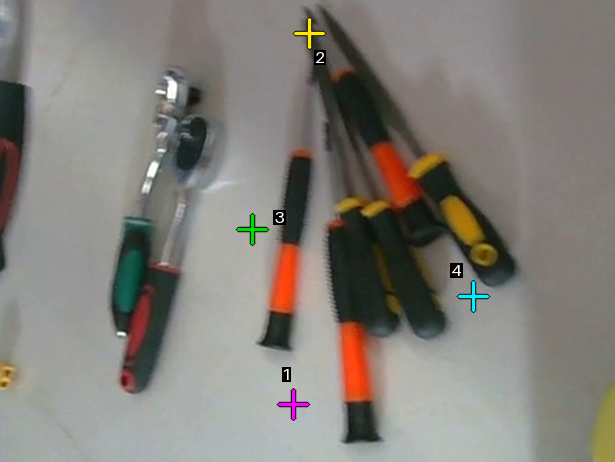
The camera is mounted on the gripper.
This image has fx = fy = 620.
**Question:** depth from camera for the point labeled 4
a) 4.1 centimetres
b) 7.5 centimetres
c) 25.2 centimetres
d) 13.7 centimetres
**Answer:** c

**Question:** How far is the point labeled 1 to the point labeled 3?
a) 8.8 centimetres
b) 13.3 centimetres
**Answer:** a

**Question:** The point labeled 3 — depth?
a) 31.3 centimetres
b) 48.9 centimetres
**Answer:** a

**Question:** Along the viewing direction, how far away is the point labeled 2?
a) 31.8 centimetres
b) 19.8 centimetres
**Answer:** a

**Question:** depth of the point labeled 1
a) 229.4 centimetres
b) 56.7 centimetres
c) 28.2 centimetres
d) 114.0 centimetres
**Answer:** c

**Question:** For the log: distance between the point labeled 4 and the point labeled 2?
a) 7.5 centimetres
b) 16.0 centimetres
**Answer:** b

